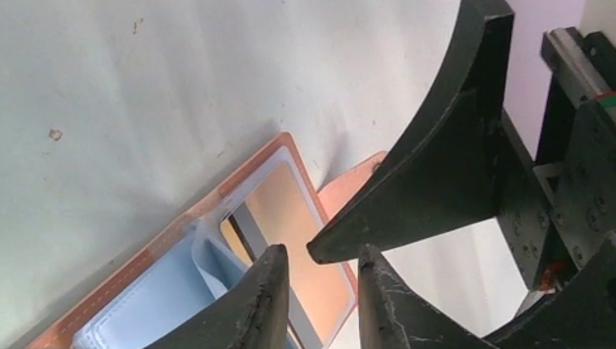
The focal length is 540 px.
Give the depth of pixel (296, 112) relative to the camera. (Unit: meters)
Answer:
About 0.286m.
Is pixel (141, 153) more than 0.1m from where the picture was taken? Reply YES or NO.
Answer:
YES.
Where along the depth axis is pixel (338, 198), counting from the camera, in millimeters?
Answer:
About 298mm.
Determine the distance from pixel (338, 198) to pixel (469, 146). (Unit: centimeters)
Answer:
About 11.3cm.
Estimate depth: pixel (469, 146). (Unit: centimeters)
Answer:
About 19.5cm.
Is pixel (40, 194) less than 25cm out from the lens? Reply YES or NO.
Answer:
YES.
